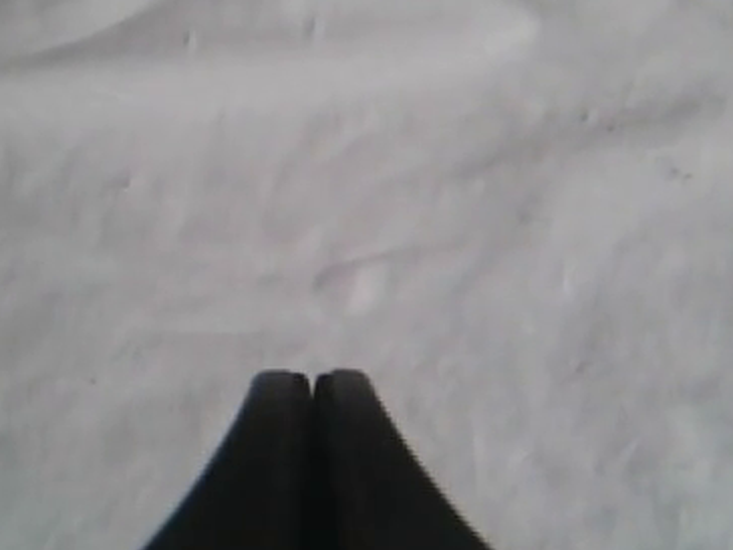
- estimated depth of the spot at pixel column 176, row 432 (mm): 270
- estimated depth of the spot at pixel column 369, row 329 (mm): 263
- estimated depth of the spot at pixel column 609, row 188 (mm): 256
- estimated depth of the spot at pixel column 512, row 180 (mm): 260
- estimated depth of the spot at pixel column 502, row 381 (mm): 256
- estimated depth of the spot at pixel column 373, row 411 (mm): 106
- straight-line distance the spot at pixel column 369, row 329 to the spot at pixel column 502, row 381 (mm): 36
